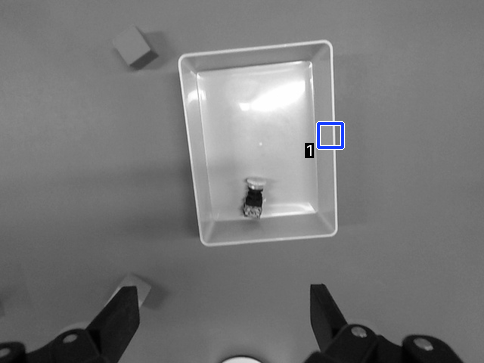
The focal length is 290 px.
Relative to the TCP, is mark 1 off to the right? yes
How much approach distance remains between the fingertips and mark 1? 335 mm
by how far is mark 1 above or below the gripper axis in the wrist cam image 100 mm up
